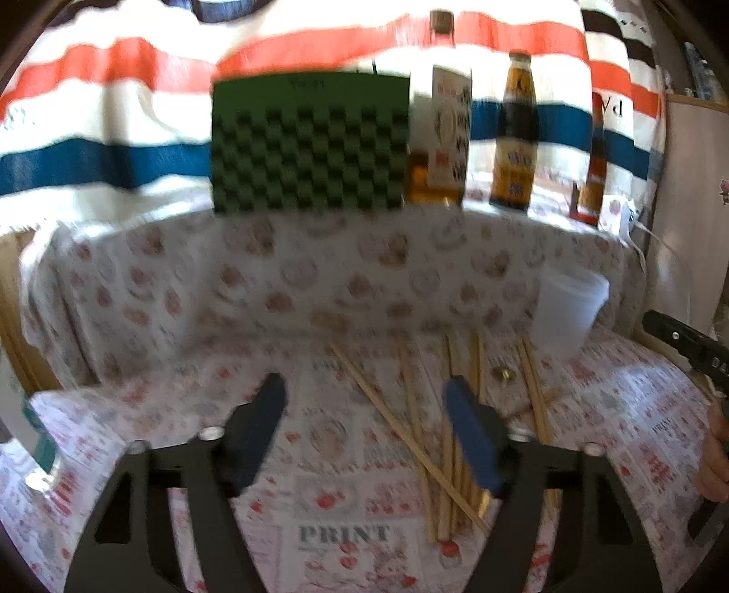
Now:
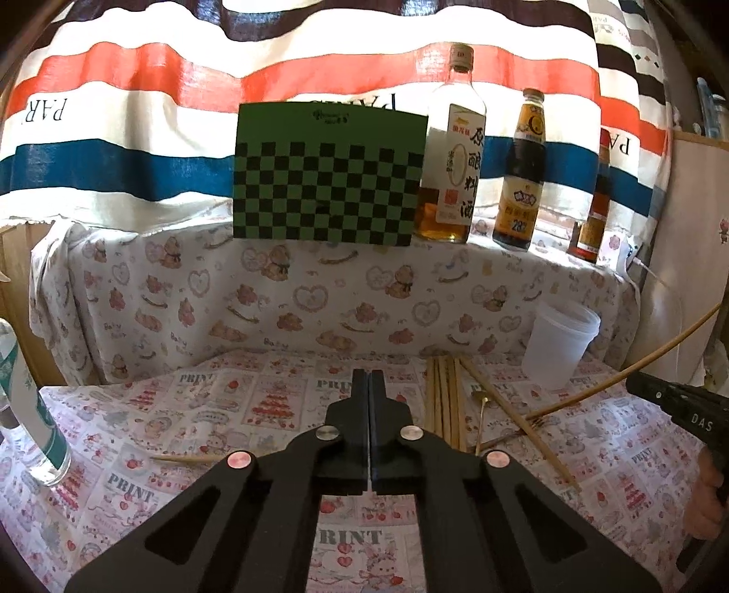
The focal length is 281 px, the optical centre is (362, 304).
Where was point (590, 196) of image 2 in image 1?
[587, 158]
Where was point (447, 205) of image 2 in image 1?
[438, 167]
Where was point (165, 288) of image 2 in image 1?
[150, 279]
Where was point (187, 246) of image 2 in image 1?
[169, 232]
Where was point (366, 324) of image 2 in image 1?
[360, 299]
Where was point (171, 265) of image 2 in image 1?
[154, 255]
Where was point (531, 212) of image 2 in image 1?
[528, 174]
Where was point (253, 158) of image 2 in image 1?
[230, 133]
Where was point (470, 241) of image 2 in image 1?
[466, 206]
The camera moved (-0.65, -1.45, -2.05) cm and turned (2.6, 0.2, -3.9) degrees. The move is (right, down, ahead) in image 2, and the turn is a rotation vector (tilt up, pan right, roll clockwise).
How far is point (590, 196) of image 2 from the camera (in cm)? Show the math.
Match in image 1: (587, 158)
Lens distortion: too large to triangulate
Depth by eye ~ 27.8 cm
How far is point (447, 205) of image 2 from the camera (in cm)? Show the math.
Match in image 1: (438, 167)
Lens distortion: too large to triangulate
Depth by eye ~ 28.8 cm
